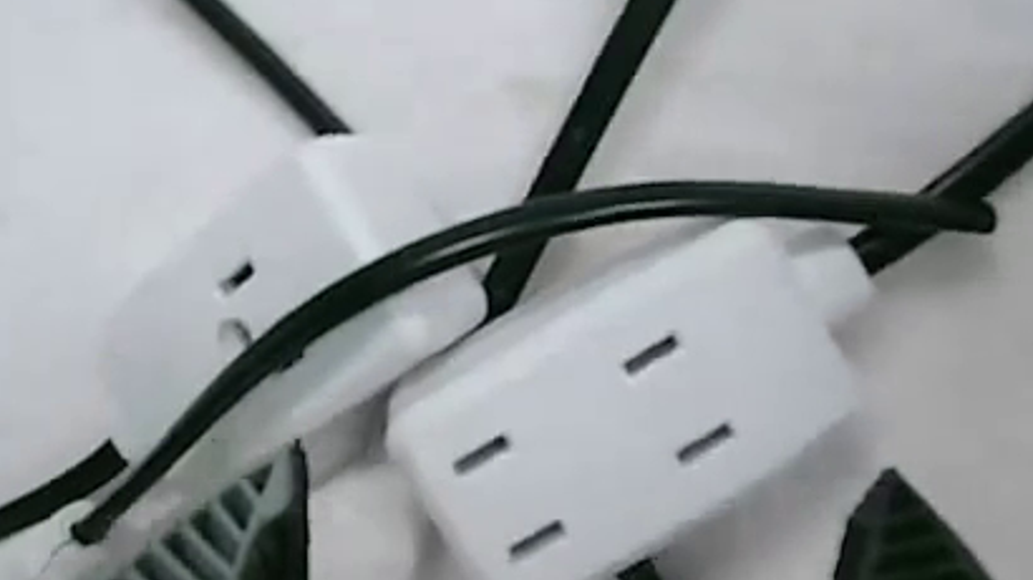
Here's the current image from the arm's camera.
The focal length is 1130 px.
To wedge a folded napkin into the gap between the white plug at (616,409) and the white connector block at (341,203), which side of the white plug should it go against, from the camera's view: right or left?
Left

Suppose the image is rotated 180 degrees. Which of the white connector block at (341,203) or the white plug would end up nearer the top edge?
The white plug

Hauling the white connector block at (341,203) over to the white plug, which side of the white connector block at (341,203) is the trailing side, right or left?
Left

